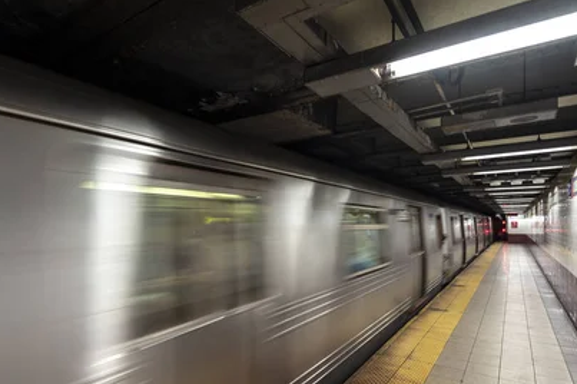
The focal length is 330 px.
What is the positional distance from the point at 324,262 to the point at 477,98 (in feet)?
6.32

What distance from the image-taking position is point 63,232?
1.29 meters

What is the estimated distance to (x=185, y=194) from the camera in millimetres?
1876

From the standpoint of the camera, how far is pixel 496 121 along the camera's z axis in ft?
9.88

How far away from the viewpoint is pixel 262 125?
2.80 m

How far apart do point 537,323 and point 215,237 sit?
6.05m

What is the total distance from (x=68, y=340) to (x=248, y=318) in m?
1.16

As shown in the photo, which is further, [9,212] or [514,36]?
[514,36]

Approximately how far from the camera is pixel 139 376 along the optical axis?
1.49 meters

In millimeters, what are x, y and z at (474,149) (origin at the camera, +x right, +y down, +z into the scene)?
(2371, -508, 4348)

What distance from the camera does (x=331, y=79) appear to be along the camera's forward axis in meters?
1.92

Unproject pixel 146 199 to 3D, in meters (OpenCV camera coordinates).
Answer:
(-0.73, 0.05, 1.66)

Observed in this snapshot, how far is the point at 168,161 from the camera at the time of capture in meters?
1.79

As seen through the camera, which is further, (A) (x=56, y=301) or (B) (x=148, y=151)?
(B) (x=148, y=151)

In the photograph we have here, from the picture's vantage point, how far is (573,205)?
5.73 meters

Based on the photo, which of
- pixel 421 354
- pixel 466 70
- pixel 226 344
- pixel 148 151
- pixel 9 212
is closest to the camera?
pixel 9 212

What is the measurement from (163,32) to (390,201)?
4.21 meters

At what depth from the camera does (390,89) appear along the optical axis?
2.90 m

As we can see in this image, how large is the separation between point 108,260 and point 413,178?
636cm

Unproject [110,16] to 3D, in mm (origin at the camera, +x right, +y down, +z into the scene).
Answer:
(-798, -773, 1531)

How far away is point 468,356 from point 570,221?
12.2 ft

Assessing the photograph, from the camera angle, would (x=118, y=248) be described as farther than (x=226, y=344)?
No

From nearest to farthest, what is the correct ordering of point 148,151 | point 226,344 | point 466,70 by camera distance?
point 148,151, point 226,344, point 466,70
